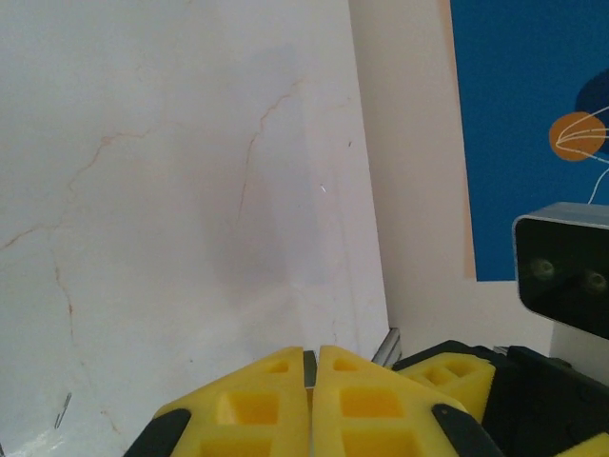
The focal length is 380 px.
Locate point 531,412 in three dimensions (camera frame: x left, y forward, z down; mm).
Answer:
(-89, 146, 73)

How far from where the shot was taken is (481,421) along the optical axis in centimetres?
14.3

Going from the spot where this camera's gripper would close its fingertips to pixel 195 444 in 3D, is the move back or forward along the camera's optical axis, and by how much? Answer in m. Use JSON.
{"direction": "back", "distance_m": 0.039}

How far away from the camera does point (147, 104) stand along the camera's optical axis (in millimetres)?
193

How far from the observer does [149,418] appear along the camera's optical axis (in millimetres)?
179

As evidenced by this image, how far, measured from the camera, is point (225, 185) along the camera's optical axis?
0.245 m

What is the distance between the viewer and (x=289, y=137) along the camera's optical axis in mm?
329

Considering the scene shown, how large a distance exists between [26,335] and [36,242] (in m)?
0.034

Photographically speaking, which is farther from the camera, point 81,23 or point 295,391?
point 81,23

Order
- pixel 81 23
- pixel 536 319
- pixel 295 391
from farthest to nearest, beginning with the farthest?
pixel 536 319, pixel 81 23, pixel 295 391

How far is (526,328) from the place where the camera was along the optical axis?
1.752 feet

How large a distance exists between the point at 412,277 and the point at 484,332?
13.2 cm

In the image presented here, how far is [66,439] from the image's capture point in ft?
0.475

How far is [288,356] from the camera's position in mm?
84

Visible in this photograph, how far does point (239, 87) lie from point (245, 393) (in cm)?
23.9

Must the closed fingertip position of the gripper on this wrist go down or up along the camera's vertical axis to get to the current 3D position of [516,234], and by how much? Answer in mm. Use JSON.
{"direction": "up", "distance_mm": 32}

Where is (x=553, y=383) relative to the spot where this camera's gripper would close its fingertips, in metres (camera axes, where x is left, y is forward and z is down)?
(-0.092, 0.045, 0.023)

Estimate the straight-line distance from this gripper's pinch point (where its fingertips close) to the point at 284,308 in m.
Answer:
0.206

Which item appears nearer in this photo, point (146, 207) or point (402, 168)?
point (146, 207)

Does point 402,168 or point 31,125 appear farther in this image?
point 402,168

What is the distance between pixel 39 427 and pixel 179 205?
11.5 cm

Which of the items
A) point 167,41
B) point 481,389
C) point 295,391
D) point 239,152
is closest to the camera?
point 295,391

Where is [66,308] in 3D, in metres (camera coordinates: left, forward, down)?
(0.096, 0.149, 0.032)

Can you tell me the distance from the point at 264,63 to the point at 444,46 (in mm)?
342

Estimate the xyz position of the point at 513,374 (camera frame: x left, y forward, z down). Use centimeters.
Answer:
(-8.3, 14.7, 5.8)

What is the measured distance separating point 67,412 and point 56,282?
52 millimetres

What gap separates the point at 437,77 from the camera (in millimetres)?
532
